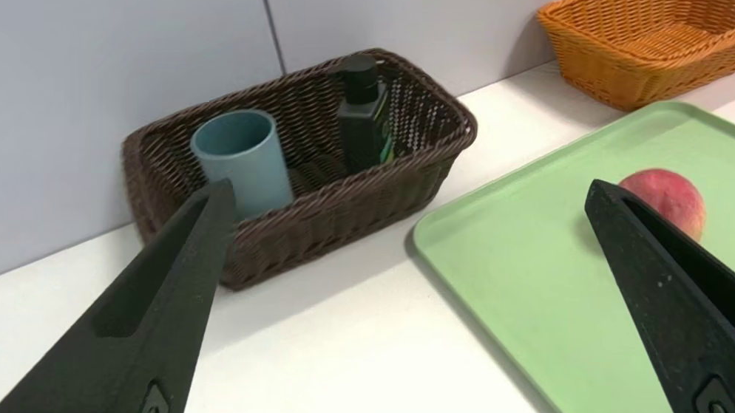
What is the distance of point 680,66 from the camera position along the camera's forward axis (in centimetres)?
48.2

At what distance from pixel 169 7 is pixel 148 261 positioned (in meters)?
0.41

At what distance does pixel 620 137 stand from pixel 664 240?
491 millimetres

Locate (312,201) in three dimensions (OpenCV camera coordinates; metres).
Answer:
(-0.042, -0.004, 0.371)

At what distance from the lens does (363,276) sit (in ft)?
1.43

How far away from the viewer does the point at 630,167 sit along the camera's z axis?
48.7 centimetres

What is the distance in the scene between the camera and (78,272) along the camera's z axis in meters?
0.49

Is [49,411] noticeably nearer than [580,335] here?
Yes

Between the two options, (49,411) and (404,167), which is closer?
(49,411)

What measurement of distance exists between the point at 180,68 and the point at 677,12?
683mm

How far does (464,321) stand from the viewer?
0.39 m

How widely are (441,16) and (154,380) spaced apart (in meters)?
0.55

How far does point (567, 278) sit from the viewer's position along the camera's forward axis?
1.318 ft

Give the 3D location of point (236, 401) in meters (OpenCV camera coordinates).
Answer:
(-0.101, 0.150, 0.366)

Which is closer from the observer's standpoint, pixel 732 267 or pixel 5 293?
pixel 732 267

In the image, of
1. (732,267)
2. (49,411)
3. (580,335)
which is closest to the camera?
(49,411)

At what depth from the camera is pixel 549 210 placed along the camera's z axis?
46.0 centimetres

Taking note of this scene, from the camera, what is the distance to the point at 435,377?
35.7 cm

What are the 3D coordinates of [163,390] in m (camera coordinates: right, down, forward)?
(-0.034, 0.031, 0.080)

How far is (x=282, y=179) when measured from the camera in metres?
0.43

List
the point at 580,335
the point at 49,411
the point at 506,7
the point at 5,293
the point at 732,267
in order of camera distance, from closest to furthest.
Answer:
the point at 49,411 < the point at 580,335 < the point at 732,267 < the point at 5,293 < the point at 506,7

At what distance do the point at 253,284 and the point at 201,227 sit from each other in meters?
0.35

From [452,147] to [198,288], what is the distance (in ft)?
1.07
